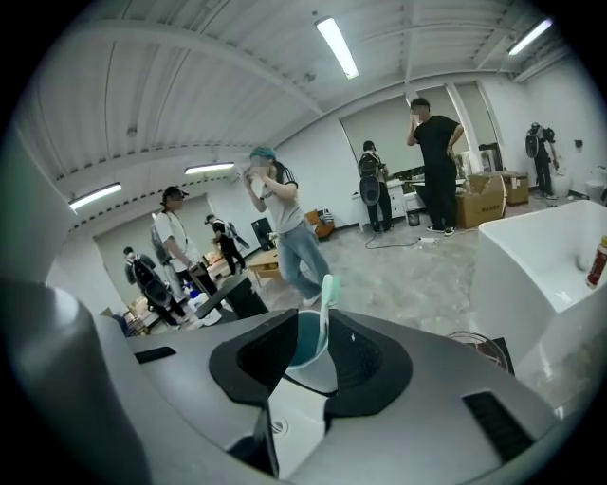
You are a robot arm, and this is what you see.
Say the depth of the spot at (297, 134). About 3.051 meters.
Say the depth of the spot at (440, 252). About 1.304 meters.
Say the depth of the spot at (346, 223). About 3.463 meters.
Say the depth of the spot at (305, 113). About 2.525 meters.
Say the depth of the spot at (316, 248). About 1.178 meters.
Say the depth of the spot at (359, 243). About 2.396 meters.
